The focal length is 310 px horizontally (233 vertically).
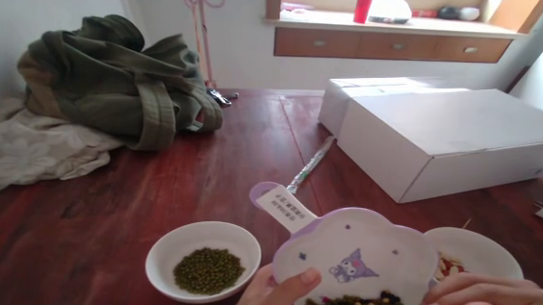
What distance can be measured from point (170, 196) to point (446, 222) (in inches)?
16.88

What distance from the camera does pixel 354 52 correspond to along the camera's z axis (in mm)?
1908

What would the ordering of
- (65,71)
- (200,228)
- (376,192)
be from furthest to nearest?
(65,71) → (376,192) → (200,228)

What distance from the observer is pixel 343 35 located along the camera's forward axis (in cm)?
185.3

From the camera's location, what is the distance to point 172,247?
1.093 feet

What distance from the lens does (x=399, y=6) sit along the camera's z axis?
6.131ft

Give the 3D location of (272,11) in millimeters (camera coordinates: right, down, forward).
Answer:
(11, -909, 1699)

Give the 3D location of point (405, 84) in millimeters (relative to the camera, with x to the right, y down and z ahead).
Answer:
(276, -182, 651)

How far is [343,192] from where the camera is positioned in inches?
19.47

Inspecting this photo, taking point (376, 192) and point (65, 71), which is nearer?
point (376, 192)

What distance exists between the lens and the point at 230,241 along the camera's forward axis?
36.3cm

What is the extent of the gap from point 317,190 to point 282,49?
1568 mm

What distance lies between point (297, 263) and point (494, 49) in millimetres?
2496

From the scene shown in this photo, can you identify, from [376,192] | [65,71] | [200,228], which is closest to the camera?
[200,228]

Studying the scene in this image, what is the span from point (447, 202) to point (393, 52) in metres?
1.825

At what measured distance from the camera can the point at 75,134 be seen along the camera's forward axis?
1.686 ft

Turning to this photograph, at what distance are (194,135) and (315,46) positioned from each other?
1470 mm

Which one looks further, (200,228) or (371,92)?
(371,92)

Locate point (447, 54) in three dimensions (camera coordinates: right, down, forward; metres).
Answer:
(1.138, -0.822, 2.079)

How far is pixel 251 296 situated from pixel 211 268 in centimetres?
10.2

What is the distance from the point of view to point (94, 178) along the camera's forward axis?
0.503 m

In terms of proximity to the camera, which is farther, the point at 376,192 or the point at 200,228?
the point at 376,192

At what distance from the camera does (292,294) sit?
219mm
